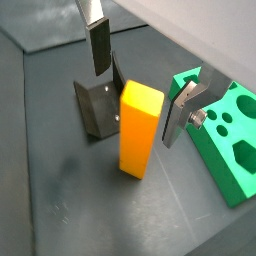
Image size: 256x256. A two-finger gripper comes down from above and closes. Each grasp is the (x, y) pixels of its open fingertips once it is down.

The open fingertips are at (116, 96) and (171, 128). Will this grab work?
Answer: Yes

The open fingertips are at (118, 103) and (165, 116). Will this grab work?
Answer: Yes

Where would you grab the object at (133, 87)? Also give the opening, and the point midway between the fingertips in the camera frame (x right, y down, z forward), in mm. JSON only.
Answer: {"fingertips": [[110, 119], [167, 114]], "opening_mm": 82, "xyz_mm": [20, -11, 219]}

